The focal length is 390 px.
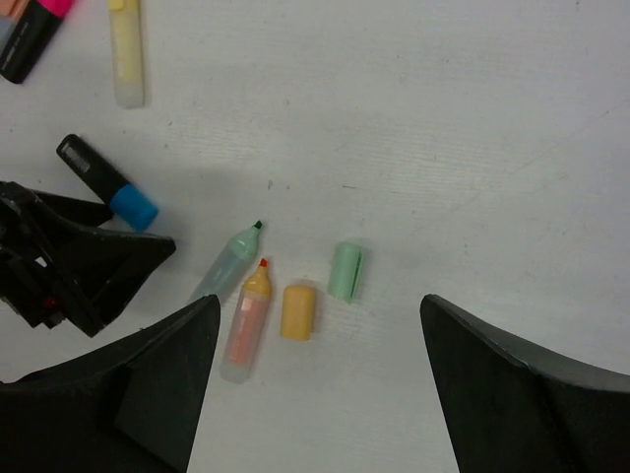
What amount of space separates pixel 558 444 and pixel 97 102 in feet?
1.277

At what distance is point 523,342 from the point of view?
9.5 cm

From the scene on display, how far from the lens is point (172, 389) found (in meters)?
0.103

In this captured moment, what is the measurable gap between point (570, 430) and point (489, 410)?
3.0 centimetres

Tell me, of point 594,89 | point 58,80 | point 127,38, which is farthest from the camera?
point 58,80

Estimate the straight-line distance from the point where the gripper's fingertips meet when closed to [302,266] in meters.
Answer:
0.156

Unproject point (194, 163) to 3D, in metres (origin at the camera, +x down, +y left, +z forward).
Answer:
(-0.065, 0.106, 0.318)

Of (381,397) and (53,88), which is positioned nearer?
(381,397)

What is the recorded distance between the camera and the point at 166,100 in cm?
32.0

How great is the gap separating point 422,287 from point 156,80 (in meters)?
0.274

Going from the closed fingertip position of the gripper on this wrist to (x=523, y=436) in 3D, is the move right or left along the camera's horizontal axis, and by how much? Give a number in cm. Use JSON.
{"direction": "right", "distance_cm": 4.0}

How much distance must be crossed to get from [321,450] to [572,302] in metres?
0.221

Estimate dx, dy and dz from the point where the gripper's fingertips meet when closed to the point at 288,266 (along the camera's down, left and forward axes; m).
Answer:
(0.001, 0.025, 0.158)

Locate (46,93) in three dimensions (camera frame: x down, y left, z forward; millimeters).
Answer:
(-134, 247, 342)

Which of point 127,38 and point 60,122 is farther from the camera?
point 60,122

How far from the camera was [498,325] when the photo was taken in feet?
0.916

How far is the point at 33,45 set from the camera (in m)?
0.331

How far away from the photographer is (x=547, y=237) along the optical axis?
270 millimetres

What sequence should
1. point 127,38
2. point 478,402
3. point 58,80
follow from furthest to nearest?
point 58,80
point 127,38
point 478,402

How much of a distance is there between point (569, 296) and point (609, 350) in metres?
0.046

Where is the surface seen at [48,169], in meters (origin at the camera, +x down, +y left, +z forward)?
(-0.066, 0.248, 0.346)

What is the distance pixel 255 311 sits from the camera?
0.301 metres

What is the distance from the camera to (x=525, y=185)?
27.1 centimetres

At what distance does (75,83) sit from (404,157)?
0.292 m

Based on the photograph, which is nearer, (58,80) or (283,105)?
(283,105)

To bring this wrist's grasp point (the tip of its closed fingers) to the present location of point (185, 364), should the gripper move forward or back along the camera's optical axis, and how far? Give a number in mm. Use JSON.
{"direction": "back", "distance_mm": 37}

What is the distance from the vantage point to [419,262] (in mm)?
288
